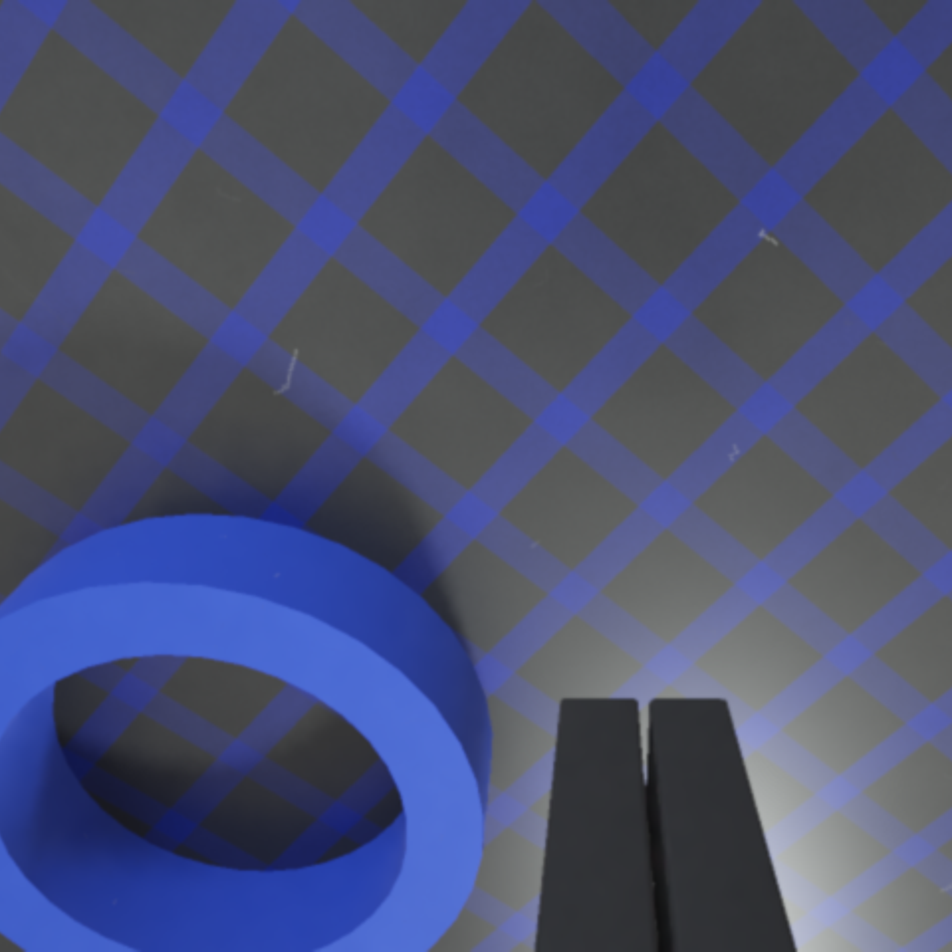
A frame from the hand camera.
<question>Distance the end effector must still advance to draw level with the roll of tape seen at 231,609?
(A) 0.06 m (B) 0.09 m</question>
<answer>(A)</answer>
<question>Hey, is the hand aimed at the spot at pixel 804,231 to within about 0.031 m?
(A) Yes (B) No</question>
<answer>(B)</answer>
<question>Estimate the sideways and vertical offset of the spot at pixel 274,219 from the gripper's line of sight.
(A) 0.06 m left, 0.04 m down (B) 0.06 m right, 0.04 m up (C) 0.06 m left, 0.04 m up (D) 0.06 m right, 0.04 m down</question>
<answer>(C)</answer>
<question>Is the closest approach of the TCP's axis to the roll of tape seen at 231,609 within 0.05 m?
(A) No (B) Yes</question>
<answer>(A)</answer>
<question>Still short of the spot at pixel 804,231 after the jaws advance 0.04 m straight ahead?
(A) No (B) Yes</question>
<answer>(B)</answer>
